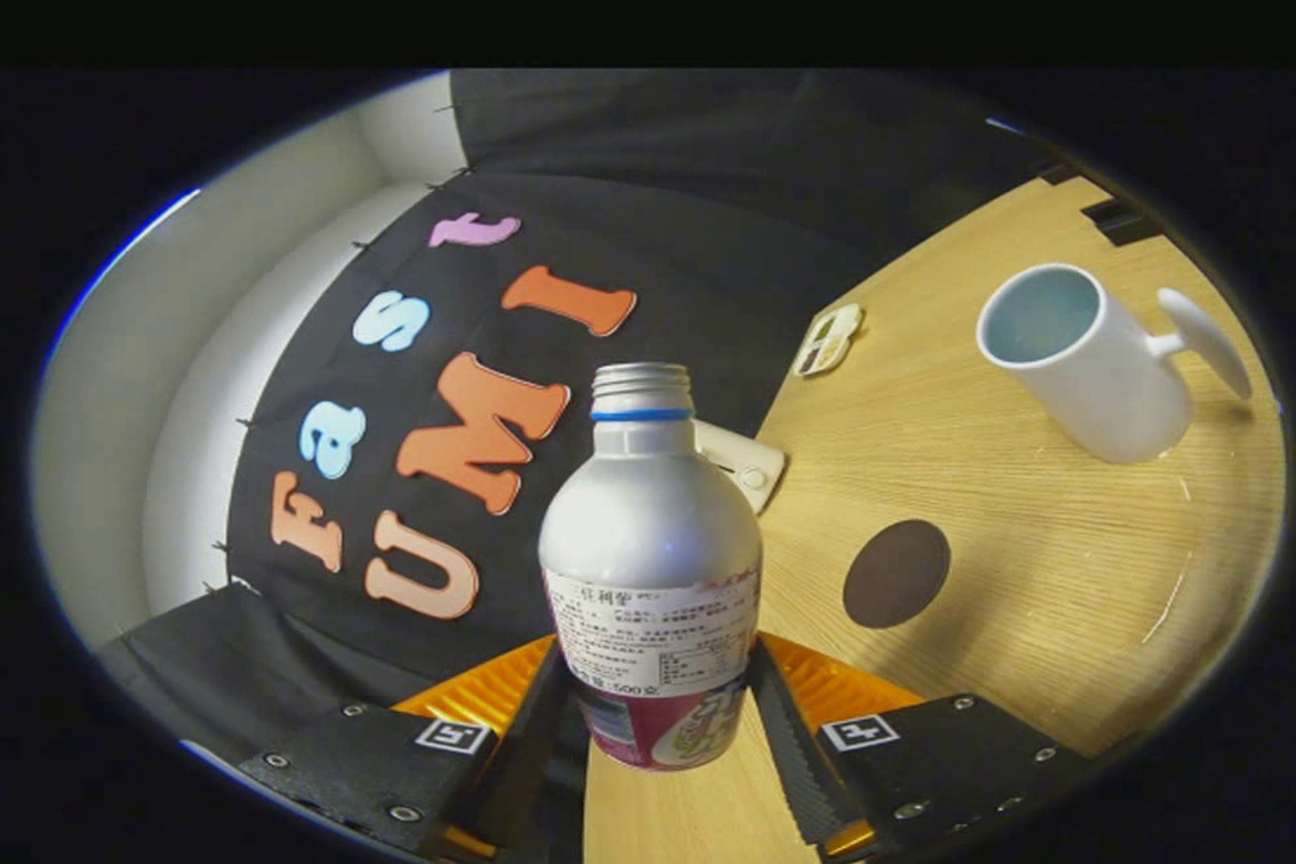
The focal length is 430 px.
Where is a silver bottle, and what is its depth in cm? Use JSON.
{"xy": [650, 527], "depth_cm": 9.9}
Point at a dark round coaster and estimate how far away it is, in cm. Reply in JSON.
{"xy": [896, 573], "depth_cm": 20.7}
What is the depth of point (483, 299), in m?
0.72
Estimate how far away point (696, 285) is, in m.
0.72
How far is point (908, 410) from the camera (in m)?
0.27
